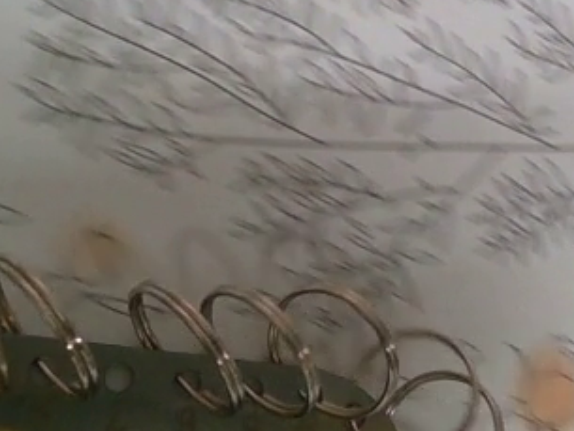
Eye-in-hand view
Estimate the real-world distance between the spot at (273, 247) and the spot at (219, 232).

1.0 centimetres.

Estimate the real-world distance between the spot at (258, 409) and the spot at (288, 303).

1.9 centimetres.

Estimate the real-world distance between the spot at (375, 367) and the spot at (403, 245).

2.4 centimetres.

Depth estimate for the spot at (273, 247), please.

12.8 centimetres.

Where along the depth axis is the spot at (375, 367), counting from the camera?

12.9 centimetres.

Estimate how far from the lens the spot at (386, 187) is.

14.0 centimetres.

